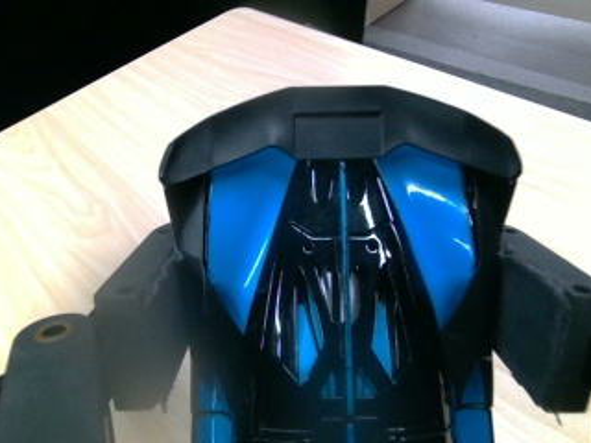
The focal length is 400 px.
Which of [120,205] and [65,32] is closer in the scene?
[120,205]

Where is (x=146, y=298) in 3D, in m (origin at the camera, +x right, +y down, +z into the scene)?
(-0.024, 0.013, 0.066)

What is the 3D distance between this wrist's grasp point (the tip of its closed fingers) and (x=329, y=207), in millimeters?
37

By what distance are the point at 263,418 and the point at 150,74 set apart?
49.4cm

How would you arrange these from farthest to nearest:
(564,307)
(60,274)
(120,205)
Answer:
1. (120,205)
2. (60,274)
3. (564,307)

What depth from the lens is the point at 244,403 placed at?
7.8cm

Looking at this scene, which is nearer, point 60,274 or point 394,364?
point 394,364

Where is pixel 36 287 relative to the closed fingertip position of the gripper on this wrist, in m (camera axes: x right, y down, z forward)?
(-0.208, 0.044, 0.194)

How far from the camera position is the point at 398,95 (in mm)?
73

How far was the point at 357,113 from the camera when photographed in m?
0.074

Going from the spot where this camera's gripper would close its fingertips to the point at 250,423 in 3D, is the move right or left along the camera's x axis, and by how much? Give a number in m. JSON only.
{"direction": "left", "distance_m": 0.017}

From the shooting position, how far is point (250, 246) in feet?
0.252

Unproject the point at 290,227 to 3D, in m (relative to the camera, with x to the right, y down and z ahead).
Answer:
(-0.001, 0.001, 0.077)

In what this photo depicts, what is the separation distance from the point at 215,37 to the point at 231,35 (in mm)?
22

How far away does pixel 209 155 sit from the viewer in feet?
0.251

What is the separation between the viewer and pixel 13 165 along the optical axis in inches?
15.98

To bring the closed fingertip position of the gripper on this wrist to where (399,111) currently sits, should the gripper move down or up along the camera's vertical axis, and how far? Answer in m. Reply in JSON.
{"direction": "up", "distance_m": 0.026}

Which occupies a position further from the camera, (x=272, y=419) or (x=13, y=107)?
(x=13, y=107)

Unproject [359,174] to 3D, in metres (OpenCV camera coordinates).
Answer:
(0.012, -0.009, 0.075)

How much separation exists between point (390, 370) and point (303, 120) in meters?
0.050

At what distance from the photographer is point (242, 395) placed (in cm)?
7.8

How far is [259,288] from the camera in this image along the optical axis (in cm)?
7.7

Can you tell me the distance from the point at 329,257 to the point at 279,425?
0.035 metres

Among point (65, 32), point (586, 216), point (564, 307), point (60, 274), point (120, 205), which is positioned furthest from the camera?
point (65, 32)

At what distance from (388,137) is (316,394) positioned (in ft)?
0.166

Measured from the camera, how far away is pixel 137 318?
0.064 metres

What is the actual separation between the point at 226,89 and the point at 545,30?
1.732 metres
